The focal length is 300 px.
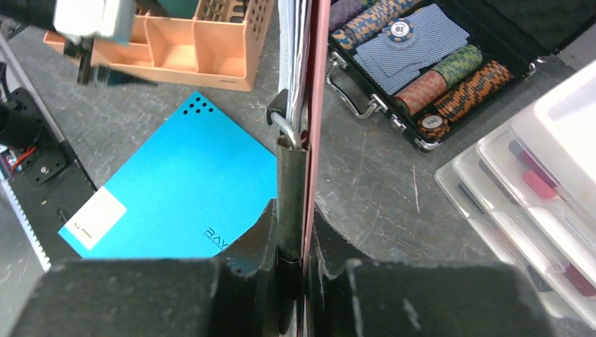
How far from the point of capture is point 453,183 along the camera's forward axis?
1.381 ft

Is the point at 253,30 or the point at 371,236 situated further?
the point at 253,30

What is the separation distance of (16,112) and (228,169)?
36.6 cm

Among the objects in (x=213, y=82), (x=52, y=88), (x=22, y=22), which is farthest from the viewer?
(x=52, y=88)

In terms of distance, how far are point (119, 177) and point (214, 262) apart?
52.1 centimetres

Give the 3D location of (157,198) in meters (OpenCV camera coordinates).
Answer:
(-0.216, 0.045, 0.470)

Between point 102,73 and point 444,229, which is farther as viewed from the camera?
point 444,229

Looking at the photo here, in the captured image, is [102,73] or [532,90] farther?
[532,90]

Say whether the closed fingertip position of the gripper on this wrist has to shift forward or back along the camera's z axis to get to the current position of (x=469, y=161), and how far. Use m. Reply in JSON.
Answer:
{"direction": "forward", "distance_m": 0.208}

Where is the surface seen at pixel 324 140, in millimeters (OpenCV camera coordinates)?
(44, -46, 480)

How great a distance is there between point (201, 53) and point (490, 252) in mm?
523

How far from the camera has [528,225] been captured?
31.4 cm

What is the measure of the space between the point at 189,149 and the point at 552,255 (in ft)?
1.59

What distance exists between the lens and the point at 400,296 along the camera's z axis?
0.105 ft

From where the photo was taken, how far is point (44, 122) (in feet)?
1.75

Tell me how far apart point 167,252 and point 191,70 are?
30.0 cm

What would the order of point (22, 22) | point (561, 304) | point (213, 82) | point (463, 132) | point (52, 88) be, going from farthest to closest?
point (52, 88) > point (213, 82) > point (463, 132) > point (561, 304) > point (22, 22)

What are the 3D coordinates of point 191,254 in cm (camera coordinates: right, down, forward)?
(-15.6, 12.7, 45.1)

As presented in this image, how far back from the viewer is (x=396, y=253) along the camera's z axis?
16.82 inches

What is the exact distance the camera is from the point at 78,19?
0.767 feet

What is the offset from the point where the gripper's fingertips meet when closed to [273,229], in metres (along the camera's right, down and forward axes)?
(-0.006, 0.003, -0.050)

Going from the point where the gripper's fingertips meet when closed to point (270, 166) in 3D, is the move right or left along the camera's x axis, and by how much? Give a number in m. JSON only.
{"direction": "left", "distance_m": 0.038}

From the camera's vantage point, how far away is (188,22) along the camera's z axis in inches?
18.10

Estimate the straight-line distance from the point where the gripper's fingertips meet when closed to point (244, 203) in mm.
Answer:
325

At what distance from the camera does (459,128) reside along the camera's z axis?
431 mm

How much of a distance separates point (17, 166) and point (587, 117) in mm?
771

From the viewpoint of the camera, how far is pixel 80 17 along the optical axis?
9.18 inches
